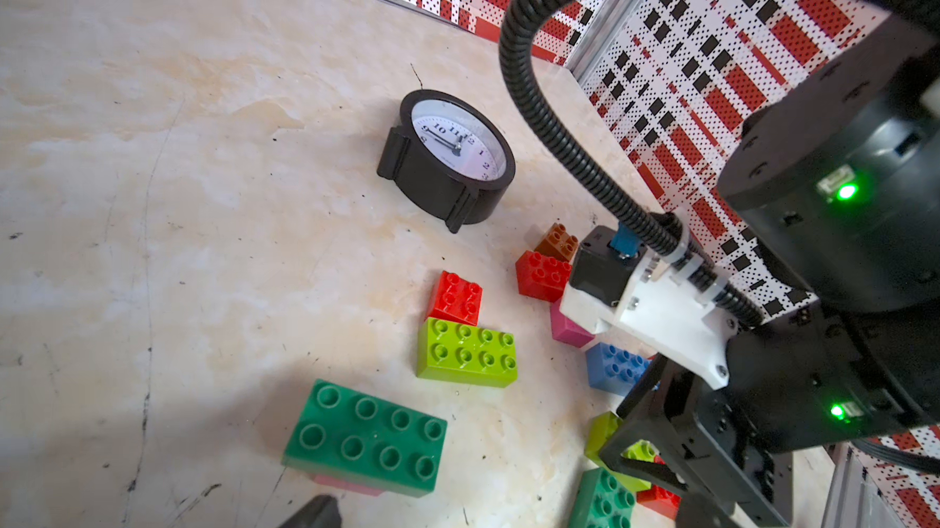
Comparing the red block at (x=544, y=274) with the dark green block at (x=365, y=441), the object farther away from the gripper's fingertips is the red block.
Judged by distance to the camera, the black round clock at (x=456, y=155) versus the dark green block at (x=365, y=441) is farther.
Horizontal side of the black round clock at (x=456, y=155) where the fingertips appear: right
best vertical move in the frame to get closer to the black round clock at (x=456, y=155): up
